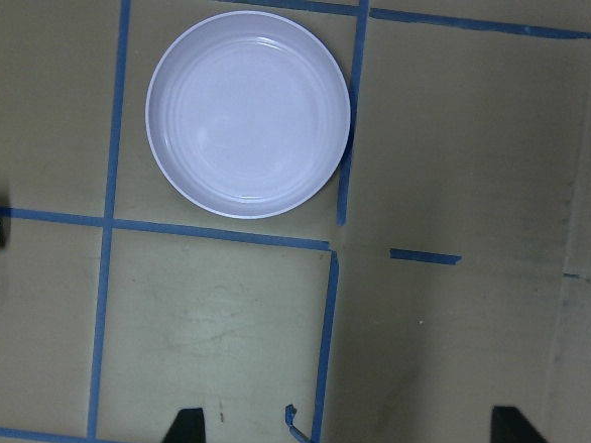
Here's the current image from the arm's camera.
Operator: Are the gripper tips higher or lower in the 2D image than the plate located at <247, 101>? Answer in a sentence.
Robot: The gripper tips are lower in the 2D image.
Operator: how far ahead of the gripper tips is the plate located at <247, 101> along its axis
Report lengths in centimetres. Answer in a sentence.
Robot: The fingertips would draw even with the plate located at <247, 101> after a forward move of 33.3 cm.
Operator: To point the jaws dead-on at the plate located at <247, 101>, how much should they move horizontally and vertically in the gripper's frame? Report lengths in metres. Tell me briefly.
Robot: The gripper should go 0.081 m left and 0.168 m up.
